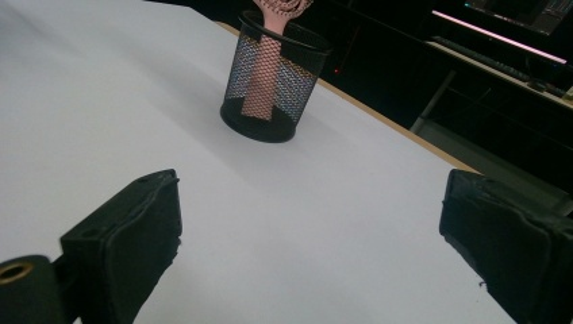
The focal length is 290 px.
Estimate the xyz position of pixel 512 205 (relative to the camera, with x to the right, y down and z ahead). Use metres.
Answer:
(0.053, 0.010, 0.067)

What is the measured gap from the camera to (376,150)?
0.364 meters

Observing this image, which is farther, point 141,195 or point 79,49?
point 79,49

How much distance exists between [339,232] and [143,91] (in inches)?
9.11

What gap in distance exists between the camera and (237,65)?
10.57 inches

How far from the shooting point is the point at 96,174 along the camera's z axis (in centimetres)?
18.8

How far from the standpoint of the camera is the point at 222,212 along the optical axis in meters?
0.199

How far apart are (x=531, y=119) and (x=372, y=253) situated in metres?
1.639

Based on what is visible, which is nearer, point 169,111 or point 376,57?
point 169,111

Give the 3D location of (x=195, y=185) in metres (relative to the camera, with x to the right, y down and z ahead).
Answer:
(-0.065, 0.016, 0.210)

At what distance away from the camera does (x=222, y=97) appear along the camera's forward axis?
13.28 inches

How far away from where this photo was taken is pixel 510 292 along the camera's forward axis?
6.7 centimetres

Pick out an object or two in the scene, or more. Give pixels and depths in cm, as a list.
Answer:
- brush (265, 66): 25.0 cm
- cup (272, 84): 25.8 cm

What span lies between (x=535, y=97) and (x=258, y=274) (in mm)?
1096

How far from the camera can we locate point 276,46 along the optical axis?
239 millimetres

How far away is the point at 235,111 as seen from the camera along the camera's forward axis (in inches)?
11.09

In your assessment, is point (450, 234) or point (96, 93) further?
point (96, 93)

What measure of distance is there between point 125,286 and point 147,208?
1.7cm
